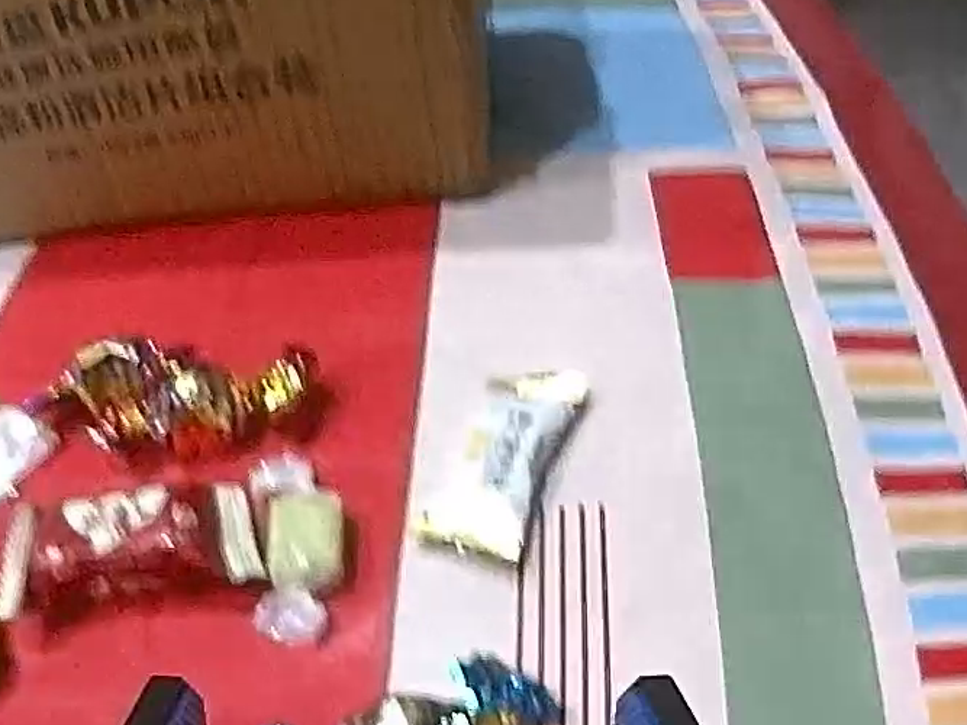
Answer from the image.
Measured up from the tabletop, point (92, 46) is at 7.8 centimeters.
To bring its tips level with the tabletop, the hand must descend 5.2 centimeters.
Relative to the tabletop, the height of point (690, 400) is 0.0 centimeters.
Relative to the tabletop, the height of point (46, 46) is 8.2 centimeters.
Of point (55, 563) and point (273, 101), point (55, 563) is lower.
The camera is 17.4 centimeters above the tabletop.
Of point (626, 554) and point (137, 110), point (626, 554) is lower.
